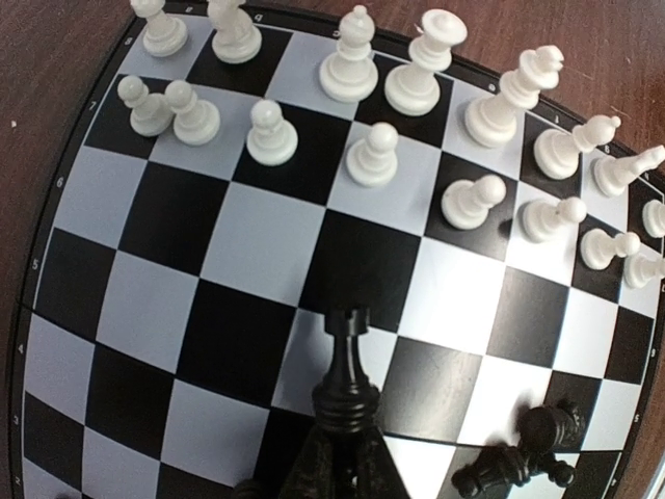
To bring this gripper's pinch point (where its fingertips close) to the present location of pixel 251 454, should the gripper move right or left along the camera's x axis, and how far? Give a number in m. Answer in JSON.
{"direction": "left", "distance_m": 0.030}

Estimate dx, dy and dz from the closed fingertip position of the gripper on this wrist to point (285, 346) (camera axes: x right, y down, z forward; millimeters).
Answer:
(-18, -27, 8)

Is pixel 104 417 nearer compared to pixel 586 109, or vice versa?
pixel 104 417

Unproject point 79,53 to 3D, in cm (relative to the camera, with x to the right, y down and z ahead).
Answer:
(-13.1, -10.3, 11.9)

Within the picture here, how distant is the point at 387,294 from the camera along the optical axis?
106 mm

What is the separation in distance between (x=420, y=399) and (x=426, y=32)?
0.107 meters

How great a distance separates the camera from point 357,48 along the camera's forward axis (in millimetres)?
88

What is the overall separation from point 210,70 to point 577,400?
187 mm

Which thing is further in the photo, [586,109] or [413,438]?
[586,109]

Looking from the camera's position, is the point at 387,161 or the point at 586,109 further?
the point at 586,109

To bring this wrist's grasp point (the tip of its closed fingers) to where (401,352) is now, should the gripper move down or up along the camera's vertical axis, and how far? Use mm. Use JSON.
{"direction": "up", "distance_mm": 24}

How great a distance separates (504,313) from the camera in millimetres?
109

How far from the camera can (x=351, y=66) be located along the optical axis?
0.099 meters

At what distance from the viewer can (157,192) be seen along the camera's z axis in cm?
10.2

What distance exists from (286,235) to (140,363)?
6.3 cm

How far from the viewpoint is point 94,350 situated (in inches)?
3.73

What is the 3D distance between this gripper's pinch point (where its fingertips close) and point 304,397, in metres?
0.018

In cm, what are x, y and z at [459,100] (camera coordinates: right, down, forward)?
(4.3, -5.9, 11.5)

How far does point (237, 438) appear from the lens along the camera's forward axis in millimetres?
97

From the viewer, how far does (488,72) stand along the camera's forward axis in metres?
0.119

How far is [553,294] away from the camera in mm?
112

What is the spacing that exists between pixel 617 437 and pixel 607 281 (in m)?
0.073

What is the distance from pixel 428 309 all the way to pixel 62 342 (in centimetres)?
12.6

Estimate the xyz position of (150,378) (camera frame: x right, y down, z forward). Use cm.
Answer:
(-6.1, 3.8, 9.6)

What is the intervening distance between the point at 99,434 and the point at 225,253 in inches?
3.18
